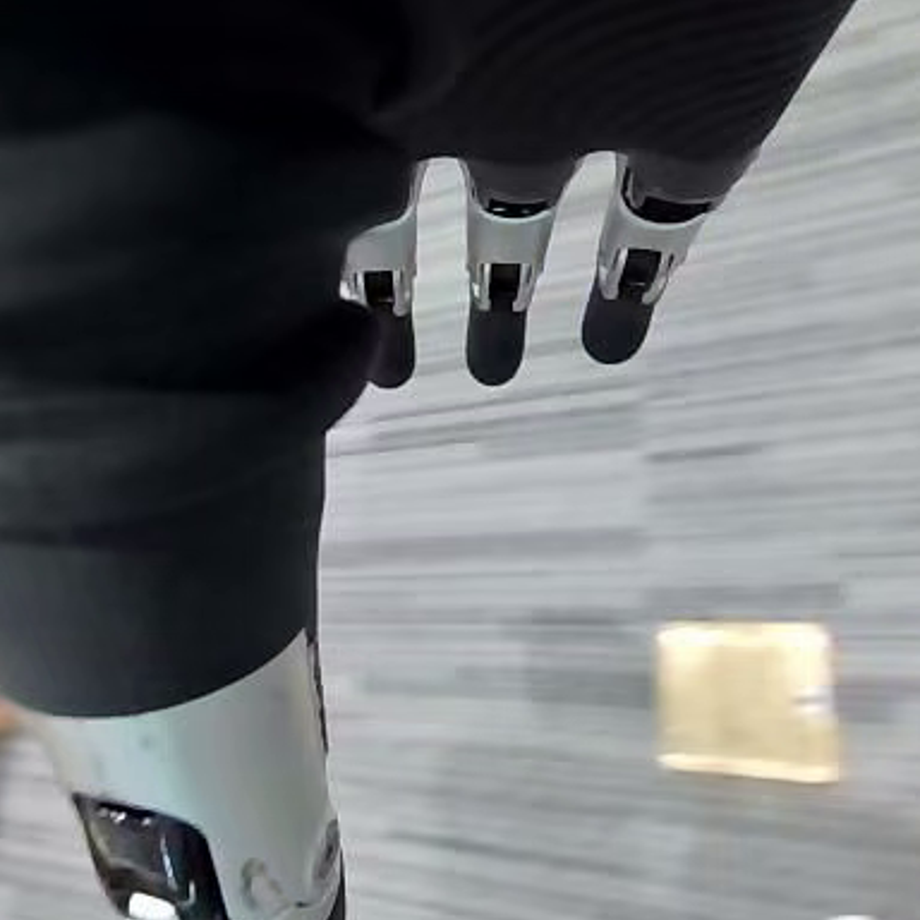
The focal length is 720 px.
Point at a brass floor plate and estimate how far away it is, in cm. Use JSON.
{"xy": [746, 686], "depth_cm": 53.3}
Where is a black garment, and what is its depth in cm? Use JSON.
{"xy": [41, 176], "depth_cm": 4.1}
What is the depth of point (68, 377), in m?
0.049
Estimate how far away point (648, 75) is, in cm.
6.6
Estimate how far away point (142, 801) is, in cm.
6.7
